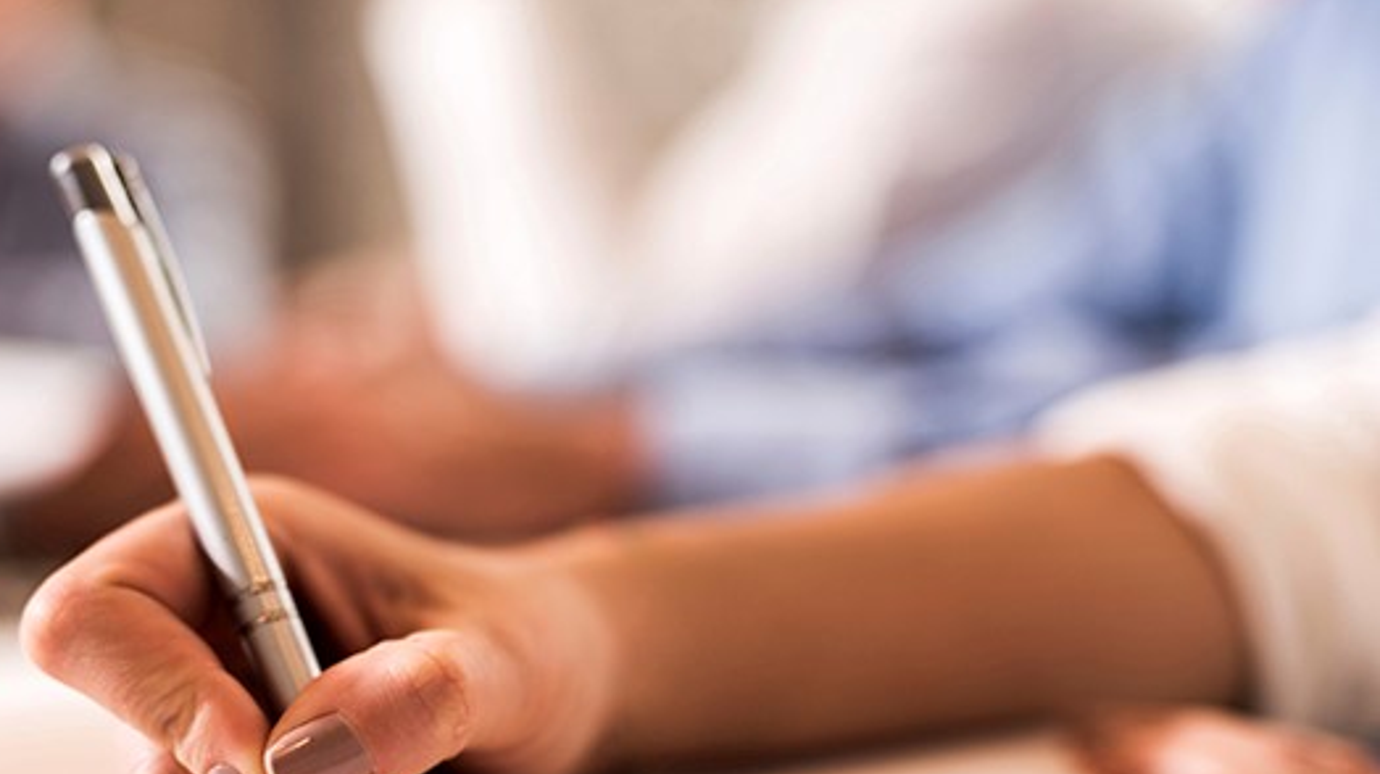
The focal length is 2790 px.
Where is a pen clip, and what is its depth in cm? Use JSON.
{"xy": [164, 254], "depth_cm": 46.7}
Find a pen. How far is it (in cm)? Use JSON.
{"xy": [201, 462], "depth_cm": 45.5}
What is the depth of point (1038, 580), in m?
0.576
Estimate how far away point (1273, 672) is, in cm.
57.4
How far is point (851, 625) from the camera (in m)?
0.567
